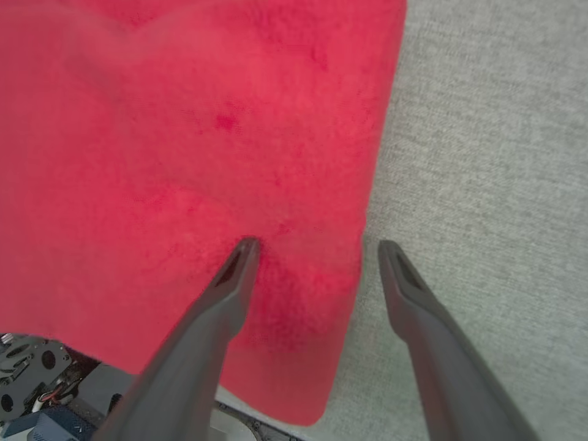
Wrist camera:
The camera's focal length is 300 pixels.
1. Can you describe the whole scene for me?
A bright red cloth is spread over a plain grey surface, with its edge running down the middle of the view. Two dark gripper fingers reach in from the bottom, on either side of the cloth's edge. In the lower left corner, beyond the edge of the grey surface, there is a dark, cluttered area with what look like cables and mechanical parts.
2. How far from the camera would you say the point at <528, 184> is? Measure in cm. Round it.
10 cm.
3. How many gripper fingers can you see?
Two fingers.
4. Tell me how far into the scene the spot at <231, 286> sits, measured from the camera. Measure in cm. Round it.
8 cm.
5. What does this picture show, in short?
It shows a close view of a red cloth lying on a grey surface, with a gripper's two dark fingers open above it.
